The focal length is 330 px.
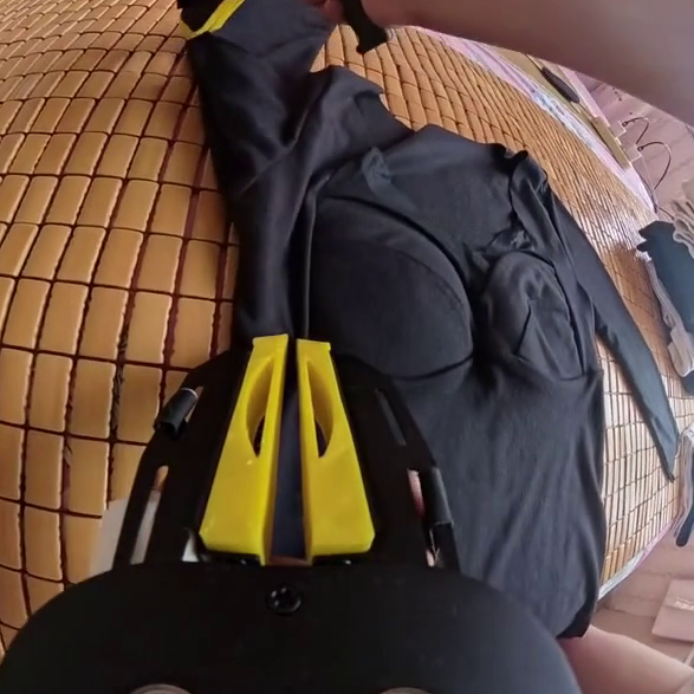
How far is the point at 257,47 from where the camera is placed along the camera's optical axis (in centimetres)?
26.0

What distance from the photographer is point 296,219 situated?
23.3 centimetres

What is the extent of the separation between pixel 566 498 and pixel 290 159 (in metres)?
0.44

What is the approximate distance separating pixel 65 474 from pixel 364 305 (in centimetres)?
21.8

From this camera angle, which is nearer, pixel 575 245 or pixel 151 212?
pixel 151 212

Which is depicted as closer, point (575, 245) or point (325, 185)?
point (325, 185)

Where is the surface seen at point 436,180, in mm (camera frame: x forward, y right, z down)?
(330, 102, -178)

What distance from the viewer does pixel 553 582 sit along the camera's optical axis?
0.921 feet

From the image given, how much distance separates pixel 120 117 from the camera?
0.20 metres

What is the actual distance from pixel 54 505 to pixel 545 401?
0.40 meters

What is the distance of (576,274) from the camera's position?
0.40 m

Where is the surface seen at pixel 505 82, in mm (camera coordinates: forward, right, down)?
(572, 387, -588)

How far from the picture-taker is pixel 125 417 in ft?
0.53

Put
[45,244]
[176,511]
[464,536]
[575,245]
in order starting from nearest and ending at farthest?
[176,511]
[45,244]
[464,536]
[575,245]

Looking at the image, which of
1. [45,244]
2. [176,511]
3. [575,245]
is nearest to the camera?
[176,511]

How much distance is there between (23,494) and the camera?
0.12m

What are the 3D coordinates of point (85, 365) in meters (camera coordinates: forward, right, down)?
(0.157, -0.153, 0.013)

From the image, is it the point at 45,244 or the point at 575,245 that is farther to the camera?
the point at 575,245

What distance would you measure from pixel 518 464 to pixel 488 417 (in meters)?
0.06

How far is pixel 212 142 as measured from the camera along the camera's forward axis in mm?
228

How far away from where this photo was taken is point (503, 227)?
1.214 ft

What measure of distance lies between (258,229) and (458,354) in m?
0.18

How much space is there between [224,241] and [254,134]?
0.334 ft
